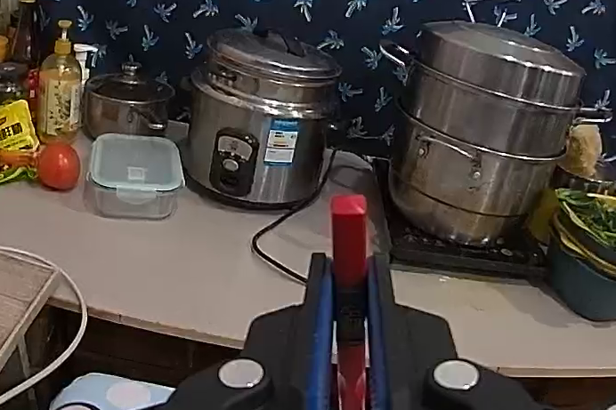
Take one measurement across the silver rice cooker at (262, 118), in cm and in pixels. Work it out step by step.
Actual span ~ 22.9 cm
Opposite edges: (191, 113), (331, 124)
Span in pixels = sqrt((331 - 191)**2 + (124 - 113)**2) = 140 px
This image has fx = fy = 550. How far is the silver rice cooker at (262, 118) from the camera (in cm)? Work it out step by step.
Depth = focal length * actual span / span in pixels = 550 * 22.9 / 140 = 90.0 cm
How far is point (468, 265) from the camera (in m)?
0.832
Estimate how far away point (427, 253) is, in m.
0.823
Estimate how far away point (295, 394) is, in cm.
7.2
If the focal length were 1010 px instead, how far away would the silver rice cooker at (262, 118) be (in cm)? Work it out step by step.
Depth = focal length * actual span / span in pixels = 1010 * 22.9 / 140 = 165.2 cm
